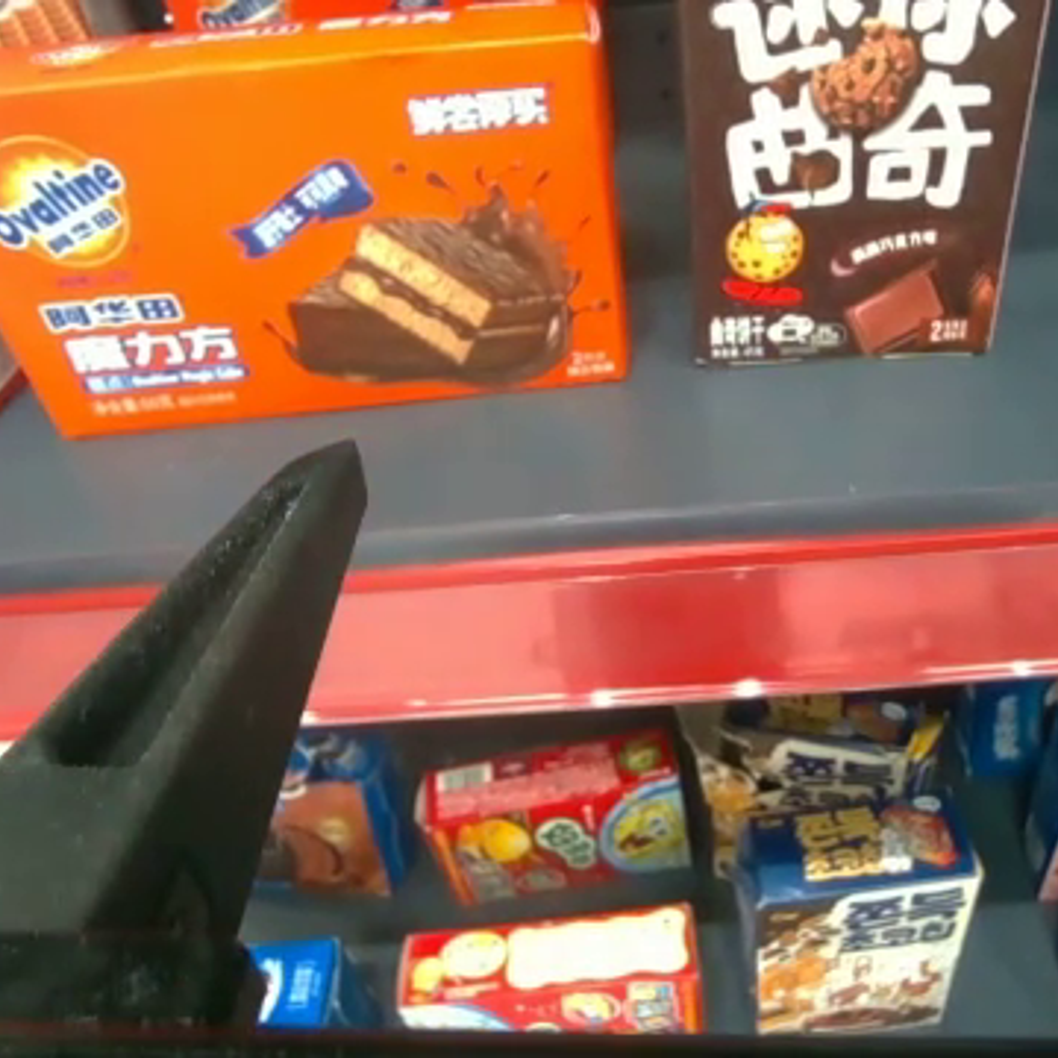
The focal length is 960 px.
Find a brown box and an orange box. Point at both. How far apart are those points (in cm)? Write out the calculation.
Brown box: at (859, 98), depth ≈ 23.2 cm
Orange box: at (271, 216), depth ≈ 23.8 cm
Gap in the image plane ≈ 14.8 cm
Depth gap = 23.8 − 23.2 = 0.6 cm
Distance = √(gap in the image plane² + depth gap²) = √(14.8² + 0.6²) = 14.8 cm
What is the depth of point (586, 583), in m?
0.229
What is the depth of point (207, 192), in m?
0.234
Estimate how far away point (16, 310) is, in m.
0.252
